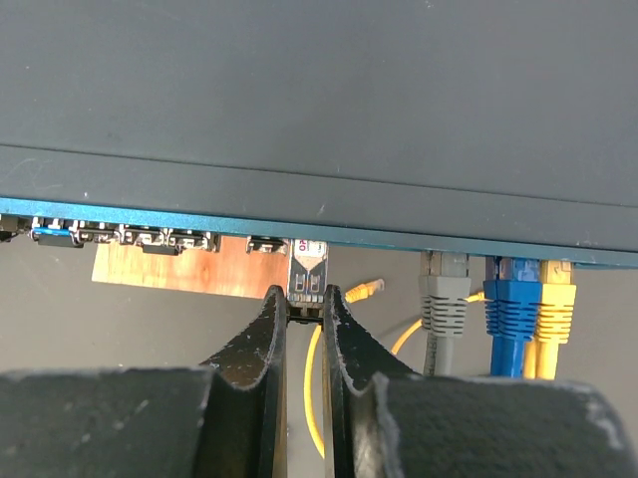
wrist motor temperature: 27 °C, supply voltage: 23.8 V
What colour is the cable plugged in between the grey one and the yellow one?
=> Blue
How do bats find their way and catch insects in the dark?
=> Many bats use echolocation, making high-pitched calls and listening for the echoes.
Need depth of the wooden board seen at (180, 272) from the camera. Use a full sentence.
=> From the lens, the wooden board seen at (180, 272) is about 0.400m away.
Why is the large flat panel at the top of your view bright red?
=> It isn't red; it's dark grey.
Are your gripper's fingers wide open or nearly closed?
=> Nearly closed
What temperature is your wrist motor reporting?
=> 27 °C
